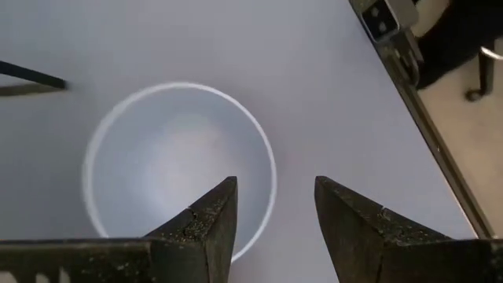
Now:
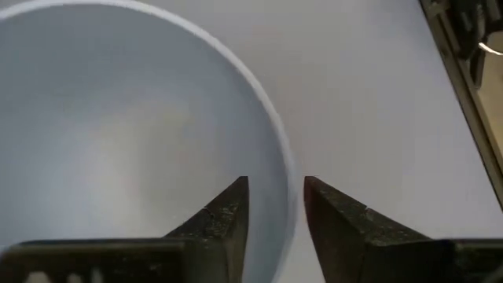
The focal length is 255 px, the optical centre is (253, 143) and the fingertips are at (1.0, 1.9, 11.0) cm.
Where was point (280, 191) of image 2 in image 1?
[266, 191]
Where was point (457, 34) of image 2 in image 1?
[405, 68]
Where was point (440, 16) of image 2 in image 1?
[391, 57]
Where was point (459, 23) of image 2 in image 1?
[403, 62]
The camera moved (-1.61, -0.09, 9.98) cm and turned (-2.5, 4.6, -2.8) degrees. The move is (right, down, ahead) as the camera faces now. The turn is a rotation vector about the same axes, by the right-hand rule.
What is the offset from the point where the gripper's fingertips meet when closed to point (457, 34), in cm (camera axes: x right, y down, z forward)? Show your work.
In image 1: (405, 68)
Lens distortion: small
With the camera's turn undone = (405, 68) rotated by (2.5, -4.6, 2.8) degrees = (384, 66)
Disparity in x = 384 - 457 = -73 px
Pixels from centre = 384 - 253 = 131 px
Depth = (focal length * move right - pixels from centre * move ahead) / disparity = (255 * (-1.61) - 131 * 9.98) / (-73) = (-410.55 - 1307.38) / (-73) = -1717.93 / (-73) = 23.5 cm
Right of the camera ~ 19.0 cm
Down from the camera ~ -10.2 cm
From the fingertips = (right, down, depth) - fingertips = (19.0, -10.2, 23.5) - (1.0, 1.9, 11.0) = (18.0, -12.1, 12.5) cm
Would the fingertips close on that exact spot? no
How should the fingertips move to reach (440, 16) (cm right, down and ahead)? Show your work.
In image 1: (391, 57)
Lens distortion: small
With the camera's turn undone = (391, 57) rotated by (2.5, -4.6, 2.8) degrees = (372, 54)
Disparity in x = 372 - 440 = -68 px
Pixels from centre = 372 - 253 = 119 px
Depth = (focal length * move right - pixels from centre * move ahead) / disparity = (255 * (-1.61) - 119 * 9.98) / (-68) = (-410.55 - 1187.62) / (-68) = -1598.17 / (-68) = 23.5 cm
Right of the camera ~ 17.4 cm
Down from the camera ~ -11.8 cm
From the fingertips = (right, down, depth) - fingertips = (17.4, -11.8, 23.5) - (1.0, 1.9, 11.0) = (16.4, -13.7, 12.5) cm
Would the fingertips close on that exact spot? no
